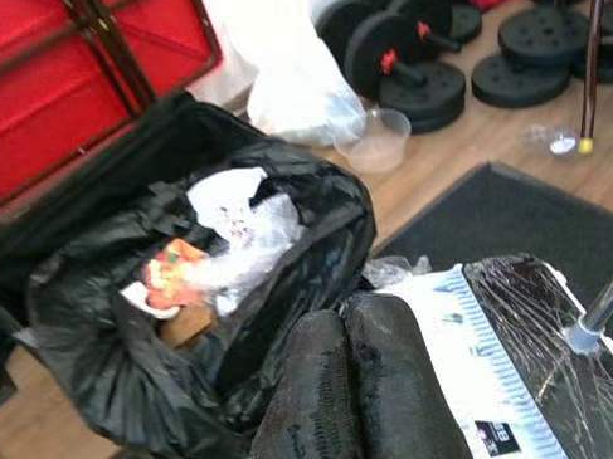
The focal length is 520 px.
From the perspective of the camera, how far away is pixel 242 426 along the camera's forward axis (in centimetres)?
67.9

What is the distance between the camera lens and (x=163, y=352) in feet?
2.142

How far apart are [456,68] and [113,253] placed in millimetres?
875

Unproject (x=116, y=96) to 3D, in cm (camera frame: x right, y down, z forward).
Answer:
(-40.5, -28.6, 110.8)

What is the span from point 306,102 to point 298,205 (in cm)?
43.7

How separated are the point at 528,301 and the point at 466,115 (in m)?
0.750

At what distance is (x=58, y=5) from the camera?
3.181 feet

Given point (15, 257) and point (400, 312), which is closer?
point (400, 312)

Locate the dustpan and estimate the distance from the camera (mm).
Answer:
(525, 389), 491 mm

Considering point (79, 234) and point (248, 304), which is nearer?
point (248, 304)

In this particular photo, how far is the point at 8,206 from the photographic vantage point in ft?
3.449

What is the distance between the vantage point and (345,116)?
1190 mm

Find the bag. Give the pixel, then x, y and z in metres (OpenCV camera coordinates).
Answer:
[173, 302], at (-0.209, 0.115, 0.812)

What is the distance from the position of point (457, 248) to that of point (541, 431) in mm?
490

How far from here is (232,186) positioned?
2.685 feet

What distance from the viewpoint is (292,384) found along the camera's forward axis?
0.072 metres

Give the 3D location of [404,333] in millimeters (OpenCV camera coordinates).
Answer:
(15, 16, 78)

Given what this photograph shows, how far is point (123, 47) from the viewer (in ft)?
3.336

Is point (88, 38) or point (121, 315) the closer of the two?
point (121, 315)
